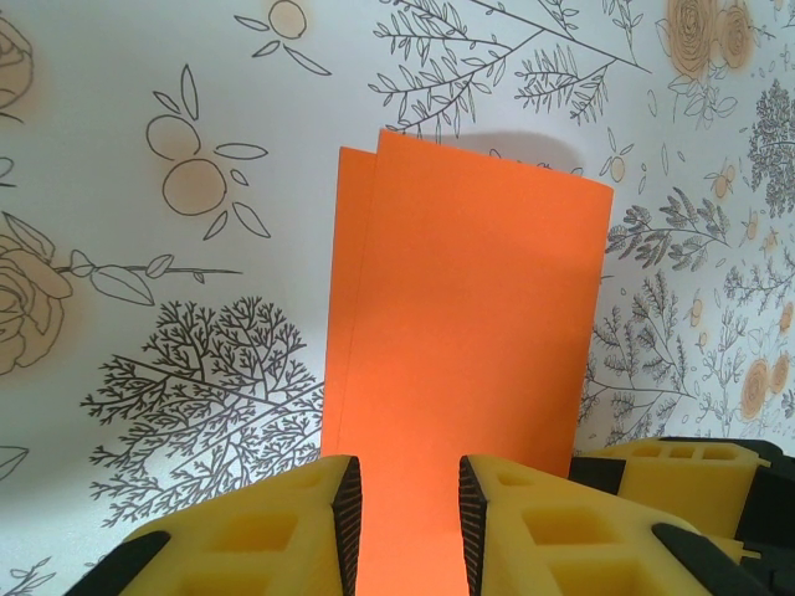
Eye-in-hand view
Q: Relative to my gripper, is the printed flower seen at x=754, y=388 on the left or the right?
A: right
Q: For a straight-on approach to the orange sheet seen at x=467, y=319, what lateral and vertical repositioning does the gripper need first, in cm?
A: right: 1.7cm, up: 0.5cm
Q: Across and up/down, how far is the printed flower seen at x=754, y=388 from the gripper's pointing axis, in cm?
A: right: 21.7cm, down: 10.8cm
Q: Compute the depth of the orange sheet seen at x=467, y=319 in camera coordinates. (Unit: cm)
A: about 14.1cm
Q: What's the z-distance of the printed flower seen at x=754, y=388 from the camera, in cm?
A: about 29.7cm
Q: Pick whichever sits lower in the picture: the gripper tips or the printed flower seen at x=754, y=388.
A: the gripper tips
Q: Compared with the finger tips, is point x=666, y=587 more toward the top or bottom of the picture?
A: bottom
